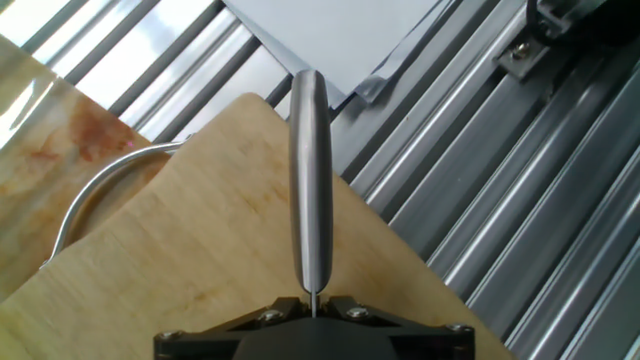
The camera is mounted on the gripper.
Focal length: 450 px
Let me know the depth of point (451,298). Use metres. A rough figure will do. 0.30 m.
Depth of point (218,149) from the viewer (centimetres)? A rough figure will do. 31 cm.
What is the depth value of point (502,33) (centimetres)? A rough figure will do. 35 cm.
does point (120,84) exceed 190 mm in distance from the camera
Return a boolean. True
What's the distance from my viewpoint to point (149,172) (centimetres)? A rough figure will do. 32 cm.
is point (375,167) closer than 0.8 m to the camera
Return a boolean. True
